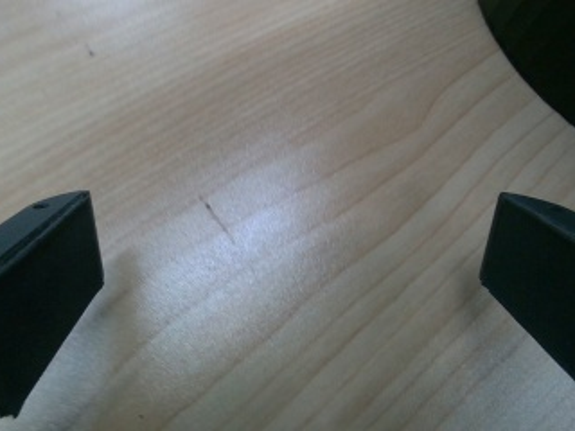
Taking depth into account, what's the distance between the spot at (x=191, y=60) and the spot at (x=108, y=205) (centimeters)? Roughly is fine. ~6 cm
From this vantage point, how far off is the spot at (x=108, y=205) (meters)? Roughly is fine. ~0.11 m
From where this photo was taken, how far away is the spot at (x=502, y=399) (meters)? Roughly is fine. ~0.11 m
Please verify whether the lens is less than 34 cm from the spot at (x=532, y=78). yes
